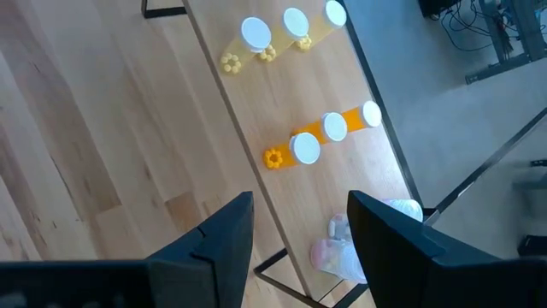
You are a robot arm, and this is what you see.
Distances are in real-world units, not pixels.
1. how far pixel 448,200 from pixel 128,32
2419 millimeters
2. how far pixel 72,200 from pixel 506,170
3474 millimeters
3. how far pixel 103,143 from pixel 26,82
100 millimeters
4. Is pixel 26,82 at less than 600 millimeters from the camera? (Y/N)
Y
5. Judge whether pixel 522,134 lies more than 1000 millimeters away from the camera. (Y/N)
Y
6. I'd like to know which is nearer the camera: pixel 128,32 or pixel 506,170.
pixel 128,32
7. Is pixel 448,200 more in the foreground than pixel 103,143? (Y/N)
N
